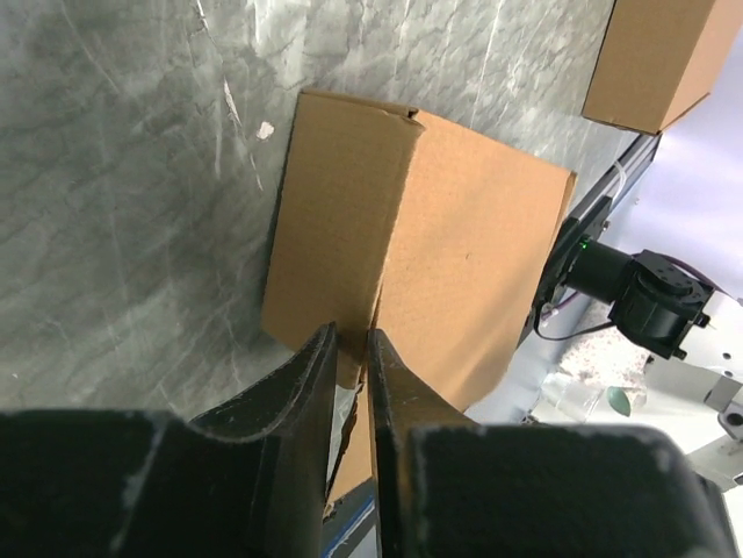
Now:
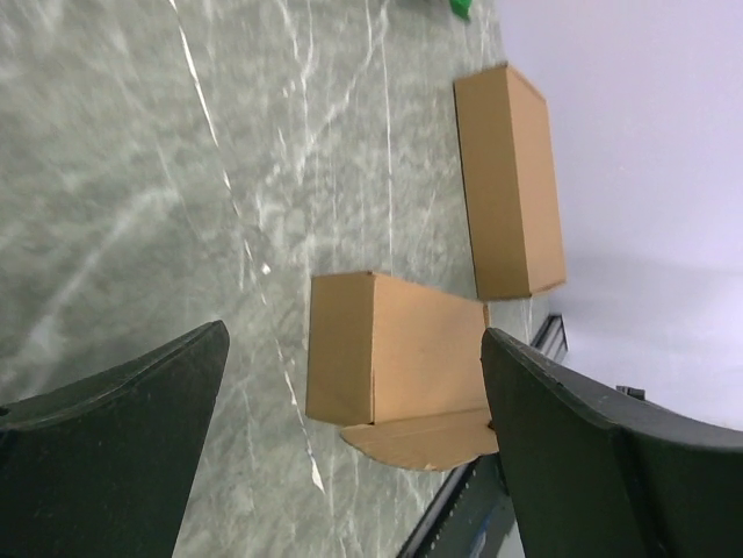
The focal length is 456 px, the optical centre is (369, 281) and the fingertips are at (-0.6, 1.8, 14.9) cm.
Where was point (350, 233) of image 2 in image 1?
[427, 34]
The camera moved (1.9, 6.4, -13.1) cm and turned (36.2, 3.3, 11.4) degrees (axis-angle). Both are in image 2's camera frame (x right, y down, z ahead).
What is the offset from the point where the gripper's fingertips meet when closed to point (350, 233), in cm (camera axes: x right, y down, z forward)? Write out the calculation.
In image 1: (427, 34)
Lens distortion: small
With the camera's turn undone = (427, 34) rotated by (-36.2, -3.3, -11.4) degrees = (378, 339)
Disparity in y = 339 - 233 = 106 px
Pixels from centre = 339 - 281 = 58 px
Depth = (focal length * move down - pixels from centre * move ahead) / disparity = (456 * 6.4 - 58 * (-13.1)) / 106 = (2918.4 - (-759.8)) / 106 = 3678.2 / 106 = 34.7 cm
Right of the camera = (x - centre x) * depth / focal length = (350 - 369) * 34.7 / 456 = -1.4 cm
Down from the camera = (y - centre y) * depth / focal length = (233 - 281) * 34.7 / 456 = -3.7 cm
From the fingertips = (right, down, depth) - fingertips = (-1.4, -3.7, 34.7) - (-0.6, 1.8, 14.9) = (-0.8, -5.5, 19.8) cm
Between the fingers? no
